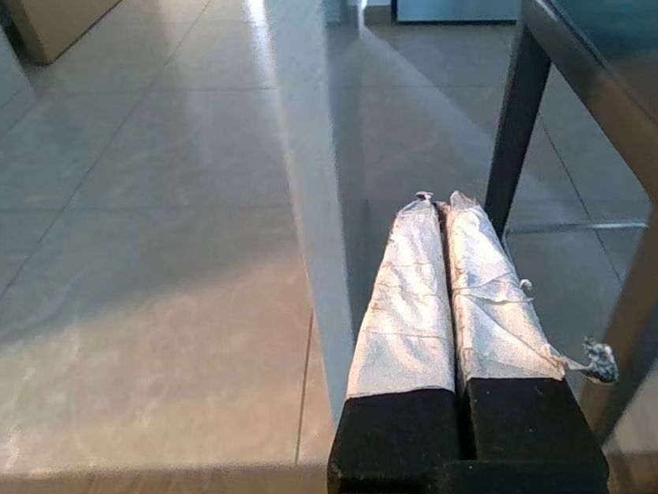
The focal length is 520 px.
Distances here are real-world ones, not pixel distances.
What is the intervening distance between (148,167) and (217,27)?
94.1 cm

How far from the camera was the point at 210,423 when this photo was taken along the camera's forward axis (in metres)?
0.801

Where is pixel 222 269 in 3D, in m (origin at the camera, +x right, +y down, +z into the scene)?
(-0.204, 0.045, 1.044)

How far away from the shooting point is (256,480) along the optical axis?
28.79 inches

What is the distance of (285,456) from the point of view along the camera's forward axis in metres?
0.750

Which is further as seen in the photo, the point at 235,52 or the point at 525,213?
the point at 235,52

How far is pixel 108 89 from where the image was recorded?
5.472ft

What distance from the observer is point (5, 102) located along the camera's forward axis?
1514 mm

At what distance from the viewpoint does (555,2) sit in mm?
496

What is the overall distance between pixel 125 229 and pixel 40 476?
0.529 m

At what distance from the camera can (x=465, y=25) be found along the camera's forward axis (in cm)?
188.7

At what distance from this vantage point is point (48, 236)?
1.158 metres

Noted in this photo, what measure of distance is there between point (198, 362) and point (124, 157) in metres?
0.710

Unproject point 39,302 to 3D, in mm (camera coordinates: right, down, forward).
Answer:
(-529, 103, 1018)

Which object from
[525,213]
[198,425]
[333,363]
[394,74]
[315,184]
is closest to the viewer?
[315,184]

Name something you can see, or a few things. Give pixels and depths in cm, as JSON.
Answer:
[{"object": "stool", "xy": [644, 47], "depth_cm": 40.3}]

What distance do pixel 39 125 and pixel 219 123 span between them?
19.72 inches

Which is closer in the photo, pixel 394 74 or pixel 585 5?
pixel 585 5
